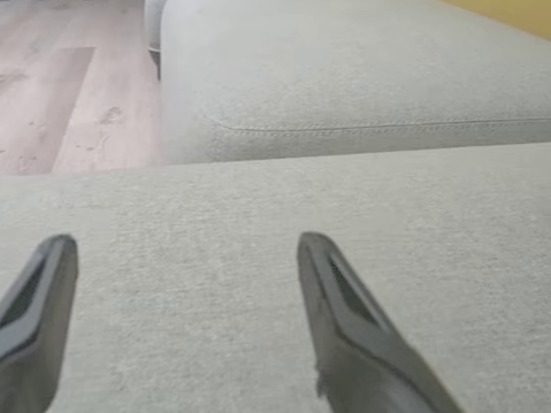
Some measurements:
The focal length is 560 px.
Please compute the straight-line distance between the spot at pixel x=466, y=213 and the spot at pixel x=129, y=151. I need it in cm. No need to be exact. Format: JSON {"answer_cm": 110}
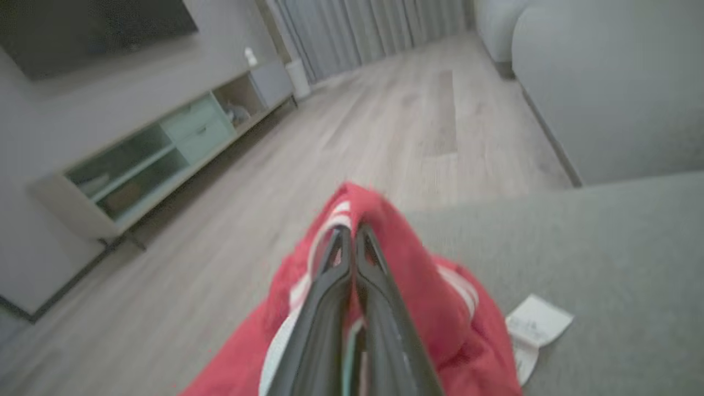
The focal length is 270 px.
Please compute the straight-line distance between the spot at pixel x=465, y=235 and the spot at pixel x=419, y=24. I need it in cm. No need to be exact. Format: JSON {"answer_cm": 339}
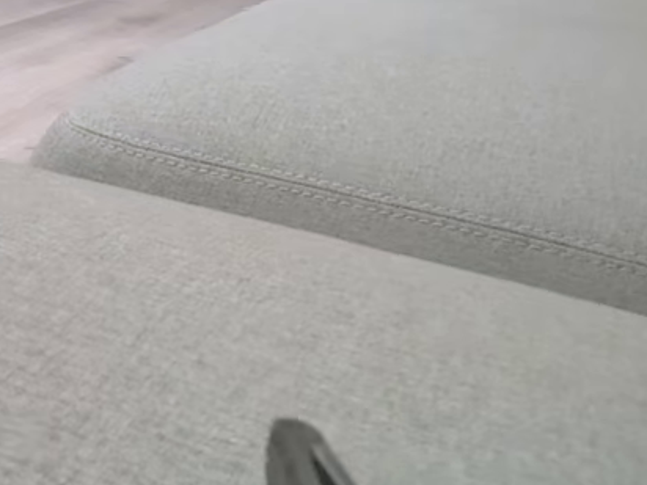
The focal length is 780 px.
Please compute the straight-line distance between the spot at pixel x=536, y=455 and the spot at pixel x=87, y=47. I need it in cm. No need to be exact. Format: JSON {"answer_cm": 205}
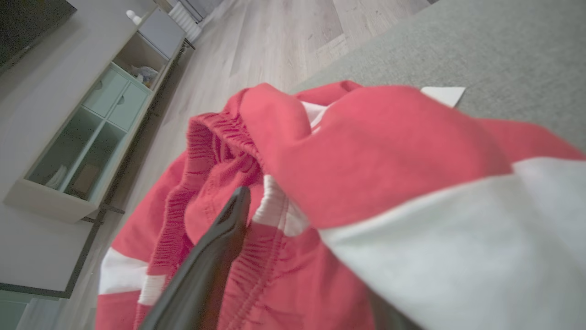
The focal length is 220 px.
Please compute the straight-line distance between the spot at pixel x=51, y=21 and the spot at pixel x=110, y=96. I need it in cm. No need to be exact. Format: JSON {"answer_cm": 79}
